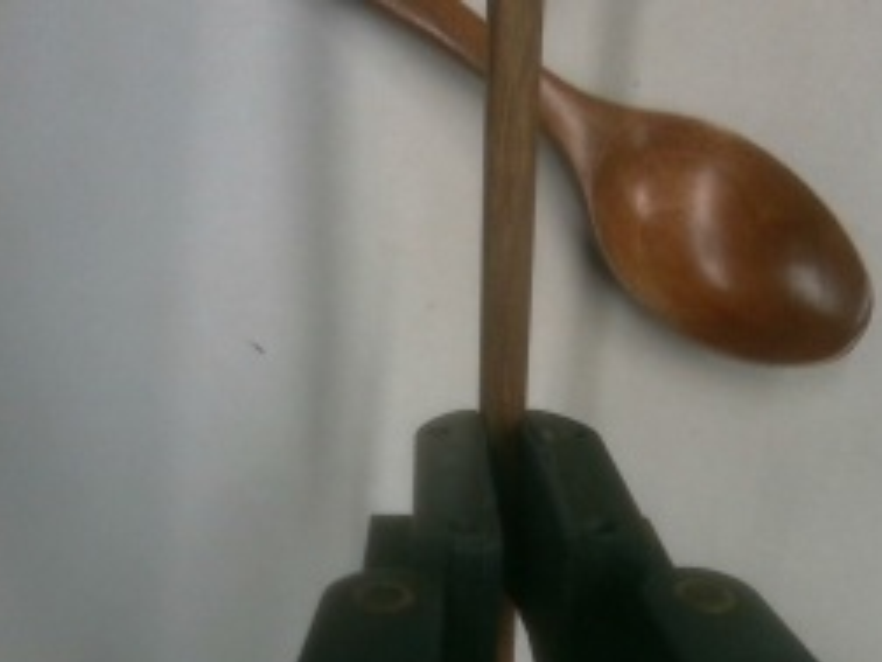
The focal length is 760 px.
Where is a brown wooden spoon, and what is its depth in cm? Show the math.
Position in the image: (722, 236)
Opposite edges: (569, 163), (869, 313)
Size in the image = √((869 - 569)² + (313 - 163)²) = 335 px
True size ≈ 6.8 cm
Distance = focal length × true size / size in the image = 760 × 6.8 / 335 = 15.4 cm
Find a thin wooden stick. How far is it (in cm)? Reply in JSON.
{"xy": [509, 208], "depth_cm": 8.1}
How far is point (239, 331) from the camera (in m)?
0.15
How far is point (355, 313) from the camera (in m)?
0.16
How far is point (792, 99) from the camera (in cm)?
16.7
